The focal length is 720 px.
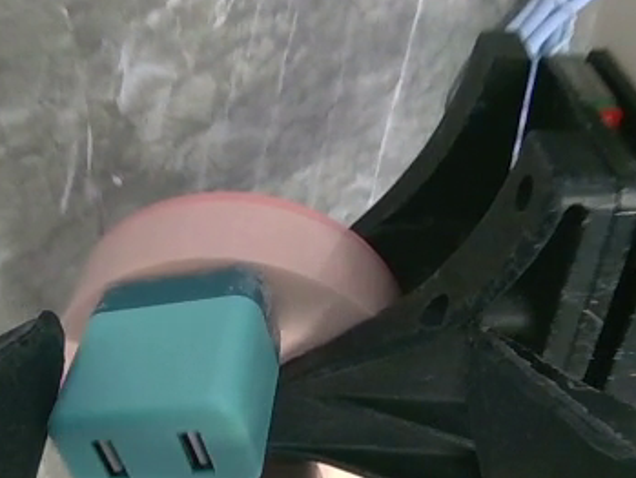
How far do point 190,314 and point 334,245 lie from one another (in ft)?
0.15

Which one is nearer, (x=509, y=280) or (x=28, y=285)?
(x=509, y=280)

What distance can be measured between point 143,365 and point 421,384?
0.07m

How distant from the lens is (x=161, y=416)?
130 millimetres

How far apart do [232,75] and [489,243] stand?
0.516 feet

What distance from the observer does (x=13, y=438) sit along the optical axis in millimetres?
121

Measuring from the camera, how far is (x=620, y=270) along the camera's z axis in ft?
0.44

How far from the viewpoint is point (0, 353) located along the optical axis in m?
0.12

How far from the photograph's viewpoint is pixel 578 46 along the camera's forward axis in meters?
0.46

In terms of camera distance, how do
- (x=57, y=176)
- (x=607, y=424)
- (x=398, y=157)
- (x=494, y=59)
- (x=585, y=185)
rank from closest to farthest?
(x=607, y=424) < (x=585, y=185) < (x=494, y=59) < (x=57, y=176) < (x=398, y=157)

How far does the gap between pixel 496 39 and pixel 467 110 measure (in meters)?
0.02

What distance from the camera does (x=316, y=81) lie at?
305 millimetres

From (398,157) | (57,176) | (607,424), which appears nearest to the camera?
(607,424)

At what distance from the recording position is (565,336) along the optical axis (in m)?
0.14

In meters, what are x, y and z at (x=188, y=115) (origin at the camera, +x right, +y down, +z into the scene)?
(-0.048, -0.045, 0.263)

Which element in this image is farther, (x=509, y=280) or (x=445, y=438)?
(x=445, y=438)

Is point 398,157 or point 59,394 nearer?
point 59,394

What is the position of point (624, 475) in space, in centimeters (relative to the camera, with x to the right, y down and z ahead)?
(3.4, 2.6, 8.0)

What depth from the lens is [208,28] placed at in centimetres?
26.0

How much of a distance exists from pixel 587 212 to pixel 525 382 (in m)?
0.03

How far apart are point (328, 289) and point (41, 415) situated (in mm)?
69

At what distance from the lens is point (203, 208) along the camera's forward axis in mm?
180

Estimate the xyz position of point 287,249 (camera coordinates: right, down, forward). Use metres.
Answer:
(-0.008, 0.002, 0.172)
